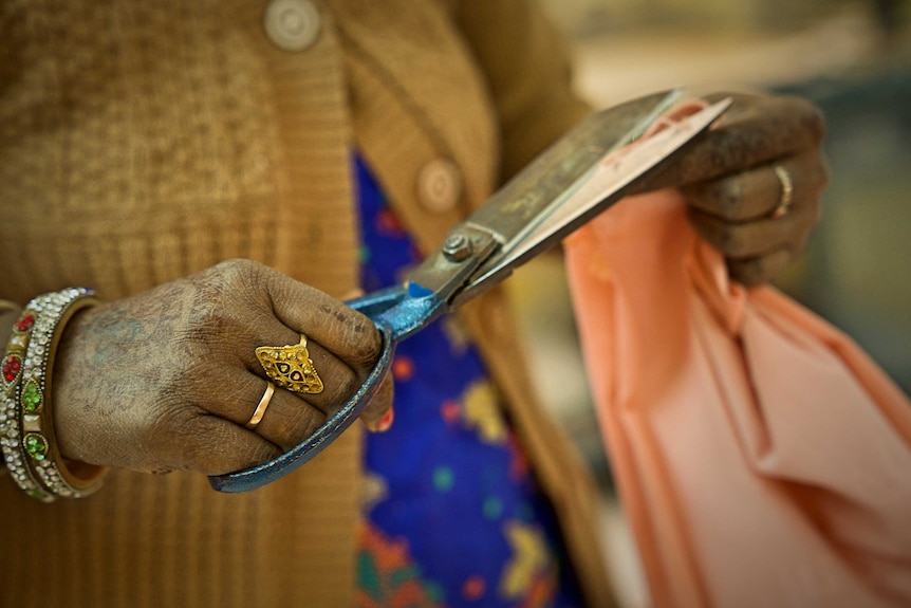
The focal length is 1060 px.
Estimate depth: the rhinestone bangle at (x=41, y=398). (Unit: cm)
It's roughly 35.3 cm from the lens.
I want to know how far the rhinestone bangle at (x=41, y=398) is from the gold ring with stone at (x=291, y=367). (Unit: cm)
8.5 cm
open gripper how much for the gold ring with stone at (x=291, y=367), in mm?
The gold ring with stone at (x=291, y=367): about 18 mm.
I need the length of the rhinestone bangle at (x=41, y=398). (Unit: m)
I make the rhinestone bangle at (x=41, y=398) about 0.067 m.
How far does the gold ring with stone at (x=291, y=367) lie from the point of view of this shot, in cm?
34.5 cm or so.
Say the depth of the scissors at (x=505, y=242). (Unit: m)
I'd say 0.388 m.
